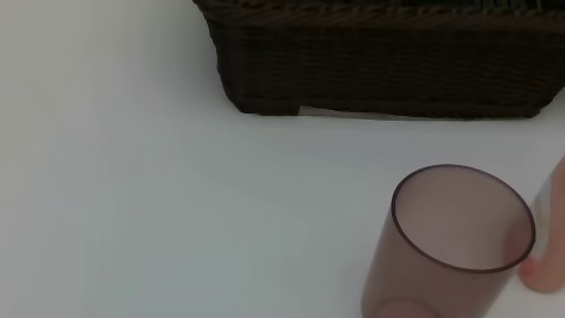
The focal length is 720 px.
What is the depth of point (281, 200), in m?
0.513
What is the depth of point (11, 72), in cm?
58.6
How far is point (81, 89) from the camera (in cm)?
57.7
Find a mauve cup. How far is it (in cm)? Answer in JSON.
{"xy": [459, 230], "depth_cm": 41.1}
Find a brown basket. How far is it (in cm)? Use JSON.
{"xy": [329, 44], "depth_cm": 48.6}
